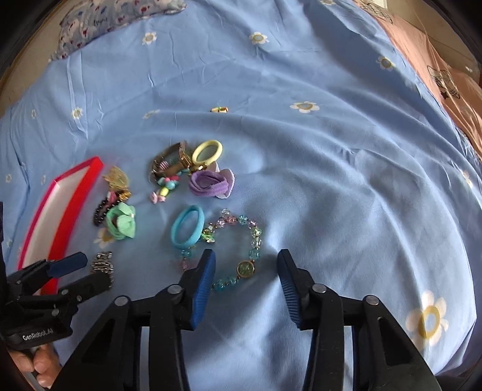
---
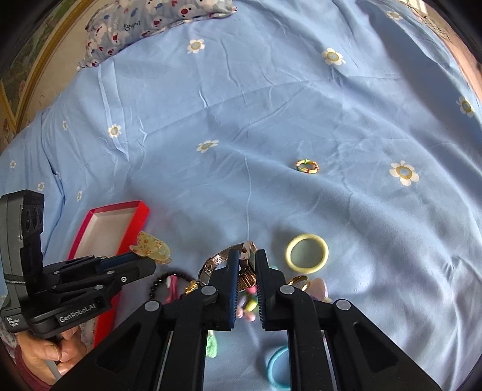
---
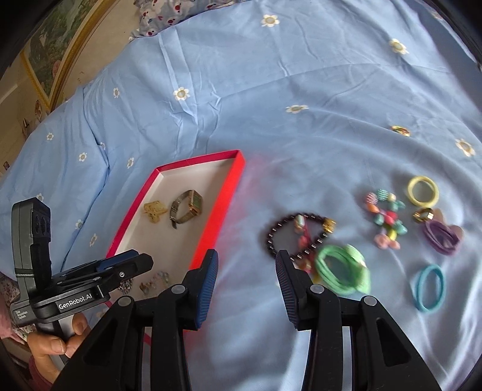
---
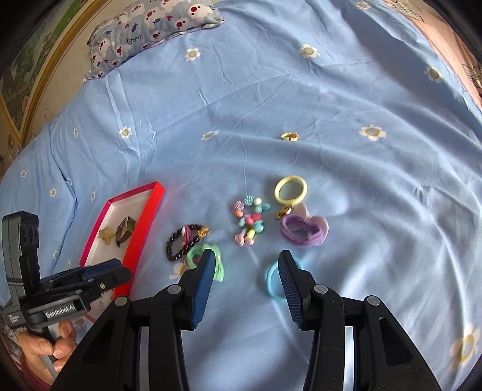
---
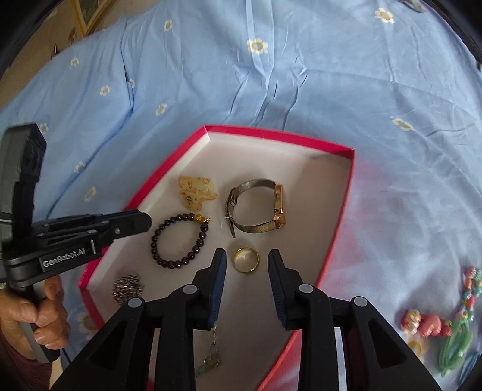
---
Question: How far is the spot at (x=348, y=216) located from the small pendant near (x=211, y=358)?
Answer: About 168 mm, straight-line.

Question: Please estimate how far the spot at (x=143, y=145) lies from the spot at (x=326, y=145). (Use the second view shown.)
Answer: 435 mm or so.

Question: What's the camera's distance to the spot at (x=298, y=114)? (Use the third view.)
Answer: About 302 mm.

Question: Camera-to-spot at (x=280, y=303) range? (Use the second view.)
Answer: It's roughly 71 mm from the lens.

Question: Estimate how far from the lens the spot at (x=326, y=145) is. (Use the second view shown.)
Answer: About 244 mm.

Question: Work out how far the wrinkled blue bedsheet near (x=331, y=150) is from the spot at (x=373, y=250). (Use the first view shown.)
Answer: Around 109 mm.

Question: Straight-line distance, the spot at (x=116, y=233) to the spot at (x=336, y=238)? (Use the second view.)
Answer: The distance is about 345 mm.

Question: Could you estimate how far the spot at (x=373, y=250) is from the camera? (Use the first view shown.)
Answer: Maybe 107 mm.

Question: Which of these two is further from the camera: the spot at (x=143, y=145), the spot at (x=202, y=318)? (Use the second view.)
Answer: I'd go with the spot at (x=143, y=145).

